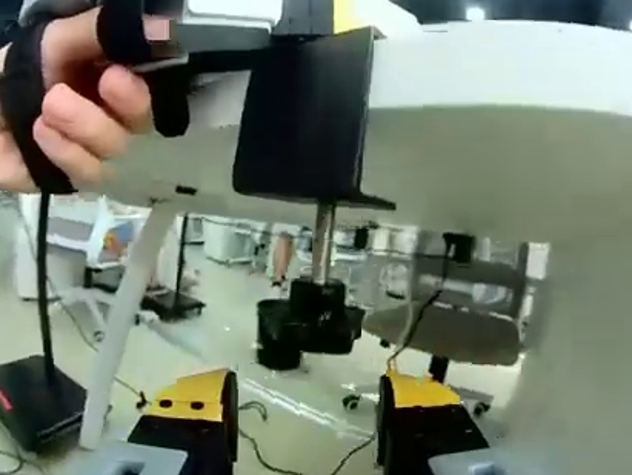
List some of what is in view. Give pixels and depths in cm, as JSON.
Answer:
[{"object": "black clamp fixture", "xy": [305, 117], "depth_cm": 9.3}, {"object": "retaining clip", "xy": [308, 315], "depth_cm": 11.4}]

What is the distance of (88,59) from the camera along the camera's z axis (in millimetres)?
95

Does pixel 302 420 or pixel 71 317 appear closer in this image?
pixel 302 420

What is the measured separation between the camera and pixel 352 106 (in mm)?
84

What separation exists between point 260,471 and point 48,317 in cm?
75.4

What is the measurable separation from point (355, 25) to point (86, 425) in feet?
3.234

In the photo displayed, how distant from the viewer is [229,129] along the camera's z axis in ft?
0.408

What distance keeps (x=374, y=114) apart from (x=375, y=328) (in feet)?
2.941

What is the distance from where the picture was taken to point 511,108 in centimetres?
6.3

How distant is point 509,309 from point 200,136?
1225mm

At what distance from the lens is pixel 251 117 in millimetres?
106

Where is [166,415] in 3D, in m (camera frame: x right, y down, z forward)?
(-0.040, 0.049, 0.072)

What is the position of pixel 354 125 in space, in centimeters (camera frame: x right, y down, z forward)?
(1.0, -3.0, 8.4)

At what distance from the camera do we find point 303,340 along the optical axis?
0.111 metres

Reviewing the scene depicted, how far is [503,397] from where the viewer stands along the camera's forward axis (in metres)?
1.107

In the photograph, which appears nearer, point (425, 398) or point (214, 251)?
point (425, 398)

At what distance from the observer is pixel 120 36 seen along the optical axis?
7.8 centimetres

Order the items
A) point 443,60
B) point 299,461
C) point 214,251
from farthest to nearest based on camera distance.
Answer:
point 214,251 → point 299,461 → point 443,60
